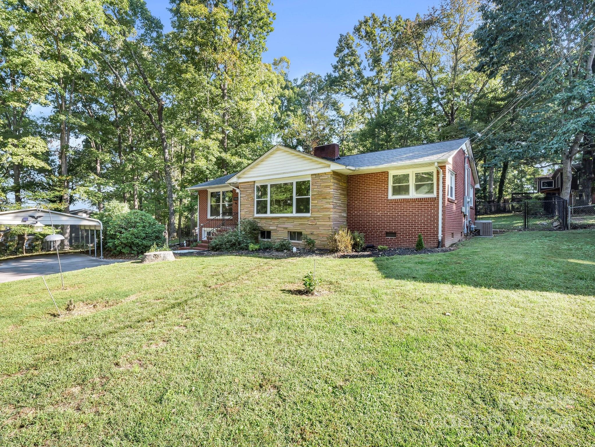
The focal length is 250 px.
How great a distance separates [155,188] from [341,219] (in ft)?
55.3

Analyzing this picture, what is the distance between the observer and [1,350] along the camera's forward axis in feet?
10.1

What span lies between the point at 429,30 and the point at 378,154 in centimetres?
1787

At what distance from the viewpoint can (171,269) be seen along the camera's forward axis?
24.4 feet

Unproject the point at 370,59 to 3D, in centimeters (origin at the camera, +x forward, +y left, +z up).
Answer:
(2558, -742, 1659)

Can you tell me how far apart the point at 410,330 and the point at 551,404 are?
1.34 meters

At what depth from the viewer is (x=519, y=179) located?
40.3 m

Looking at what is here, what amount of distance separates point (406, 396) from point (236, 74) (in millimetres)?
20500

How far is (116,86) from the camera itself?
62.1ft

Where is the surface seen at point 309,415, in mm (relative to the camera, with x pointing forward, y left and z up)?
(1969, -92, -1499)

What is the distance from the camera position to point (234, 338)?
3.18m

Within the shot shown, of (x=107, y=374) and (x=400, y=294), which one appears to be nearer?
(x=107, y=374)

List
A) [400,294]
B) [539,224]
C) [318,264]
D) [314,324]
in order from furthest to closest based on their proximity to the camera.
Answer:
[539,224]
[318,264]
[400,294]
[314,324]

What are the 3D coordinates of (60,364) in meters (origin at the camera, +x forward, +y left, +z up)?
(2.74, 2.57, -1.53)

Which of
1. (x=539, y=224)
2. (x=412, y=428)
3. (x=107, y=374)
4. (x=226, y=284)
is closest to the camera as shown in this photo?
(x=412, y=428)

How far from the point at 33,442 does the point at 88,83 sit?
75.5 ft

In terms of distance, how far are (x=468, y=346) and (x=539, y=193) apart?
42.7m

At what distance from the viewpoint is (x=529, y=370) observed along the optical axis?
2.37m

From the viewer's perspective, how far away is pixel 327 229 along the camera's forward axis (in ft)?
33.0

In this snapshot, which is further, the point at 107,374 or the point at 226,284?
the point at 226,284

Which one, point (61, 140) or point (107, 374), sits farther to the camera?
point (61, 140)

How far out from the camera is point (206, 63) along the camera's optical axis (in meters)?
17.5

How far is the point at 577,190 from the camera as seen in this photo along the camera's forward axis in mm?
25094
